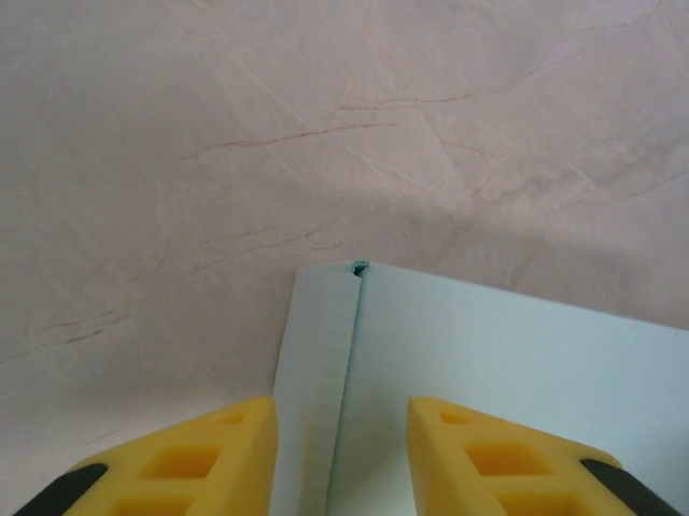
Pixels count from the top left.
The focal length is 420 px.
Work out whether the spot at x=684, y=206 or the spot at x=483, y=345 is the more distant one.
[a] the spot at x=483, y=345 [b] the spot at x=684, y=206
b
I want to know how far the narrow folded strip near x=315, y=366 is from the camera.
[a] 0.025 m [b] 0.099 m [c] 0.050 m [d] 0.013 m
b
How far is the spot at x=651, y=133 away from the narrow folded strip near x=315, y=366?
[a] 0.100 m [b] 0.198 m [c] 0.390 m [d] 0.051 m
b
What's the length of the vector from the spot at x=483, y=345 to the spot at x=329, y=140?
[a] 0.180 m [b] 0.052 m [c] 0.119 m [d] 0.079 m
d
What's the depth of the spot at x=115, y=209 in this frame?
[a] 0.115 m [b] 0.226 m [c] 0.447 m
a
